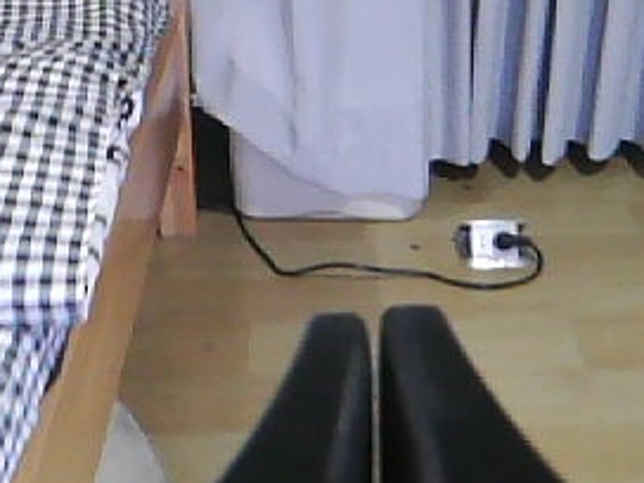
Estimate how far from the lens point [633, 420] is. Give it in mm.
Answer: 1604 mm
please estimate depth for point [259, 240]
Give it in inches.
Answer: 78.6 in
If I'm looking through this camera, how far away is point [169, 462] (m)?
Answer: 1.533 m
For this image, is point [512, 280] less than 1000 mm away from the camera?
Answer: no
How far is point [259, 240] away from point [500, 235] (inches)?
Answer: 16.0 in
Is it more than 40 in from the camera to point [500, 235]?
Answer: yes
